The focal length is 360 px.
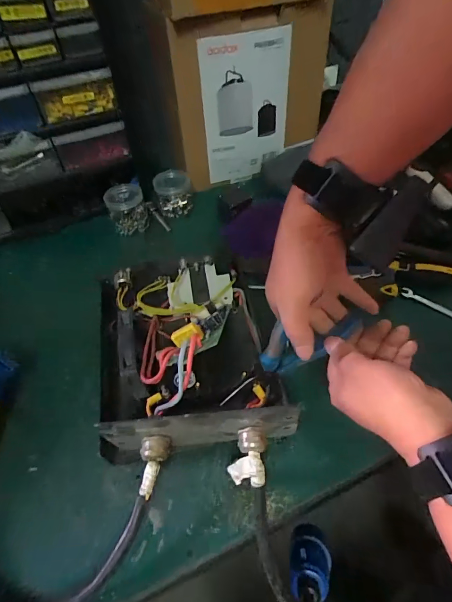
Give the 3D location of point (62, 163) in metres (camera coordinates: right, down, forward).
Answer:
(-0.273, -0.229, 0.591)

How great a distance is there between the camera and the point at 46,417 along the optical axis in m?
0.40

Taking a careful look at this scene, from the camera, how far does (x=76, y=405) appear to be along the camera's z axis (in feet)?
1.35

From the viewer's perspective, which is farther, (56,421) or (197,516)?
(56,421)

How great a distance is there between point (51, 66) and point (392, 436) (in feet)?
1.99

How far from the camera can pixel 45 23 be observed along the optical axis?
17.97 inches

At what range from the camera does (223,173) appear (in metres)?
0.69

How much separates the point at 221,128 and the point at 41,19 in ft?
0.96

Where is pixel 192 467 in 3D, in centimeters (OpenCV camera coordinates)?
(-3.4, 16.9, 36.2)

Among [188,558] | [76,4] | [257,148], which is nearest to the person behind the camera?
[188,558]

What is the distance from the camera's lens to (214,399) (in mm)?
370

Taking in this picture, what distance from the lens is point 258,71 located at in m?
0.57

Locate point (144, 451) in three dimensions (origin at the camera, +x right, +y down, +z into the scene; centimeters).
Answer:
(-7.3, 13.5, 32.1)

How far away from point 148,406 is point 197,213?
1.191 ft

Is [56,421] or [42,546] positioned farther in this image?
[56,421]

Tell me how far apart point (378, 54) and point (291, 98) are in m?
0.55

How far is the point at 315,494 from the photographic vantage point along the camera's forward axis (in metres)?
0.34

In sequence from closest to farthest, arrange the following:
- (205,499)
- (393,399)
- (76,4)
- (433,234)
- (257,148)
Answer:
(393,399), (205,499), (76,4), (433,234), (257,148)

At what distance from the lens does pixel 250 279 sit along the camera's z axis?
0.51 m

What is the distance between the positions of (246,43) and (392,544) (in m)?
1.20

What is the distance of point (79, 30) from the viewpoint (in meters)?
0.48

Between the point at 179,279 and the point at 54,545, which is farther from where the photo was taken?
the point at 179,279

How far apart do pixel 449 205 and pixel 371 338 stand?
0.37 meters
